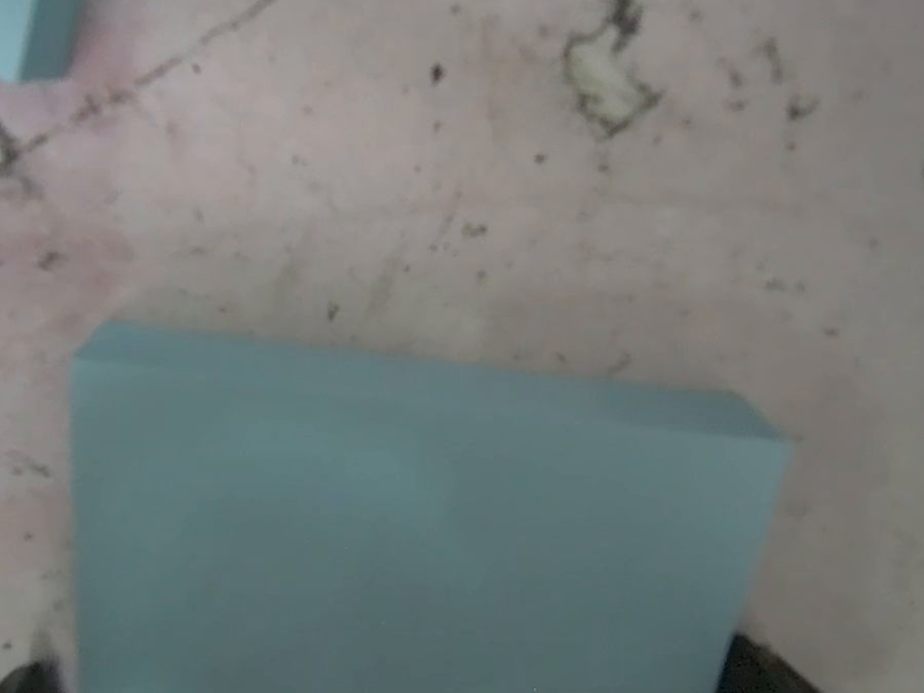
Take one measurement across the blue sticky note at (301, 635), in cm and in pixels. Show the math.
Actual size ≈ 7.6 cm
Edges: (77, 609), (715, 683)
Size in pixels = √((715 − 77)² + (683 − 609)²) = 642 px
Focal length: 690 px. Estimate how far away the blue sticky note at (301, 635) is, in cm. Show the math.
Distance from the camera = focal length × actual size / size in pixels = 690 × 7.6 / 642 = 8.2 cm
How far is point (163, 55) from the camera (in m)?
0.071
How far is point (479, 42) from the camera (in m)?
0.071
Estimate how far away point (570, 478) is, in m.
0.075
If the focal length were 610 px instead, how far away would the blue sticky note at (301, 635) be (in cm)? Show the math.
Distance from the camera = focal length × actual size / size in pixels = 610 × 7.6 / 642 = 7.2 cm
